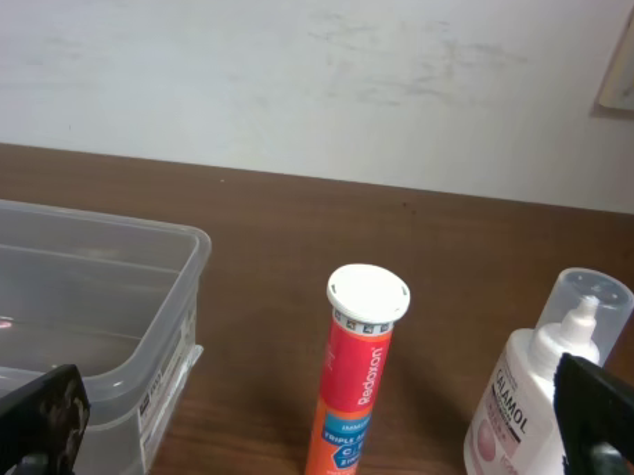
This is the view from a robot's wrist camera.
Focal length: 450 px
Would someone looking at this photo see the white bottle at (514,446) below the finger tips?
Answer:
yes
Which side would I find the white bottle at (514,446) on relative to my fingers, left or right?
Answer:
right
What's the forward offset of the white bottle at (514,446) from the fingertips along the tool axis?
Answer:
approximately 82 mm
